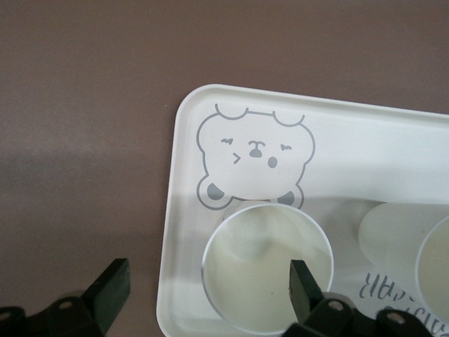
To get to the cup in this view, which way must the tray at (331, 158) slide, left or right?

left

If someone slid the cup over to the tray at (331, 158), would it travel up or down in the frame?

up

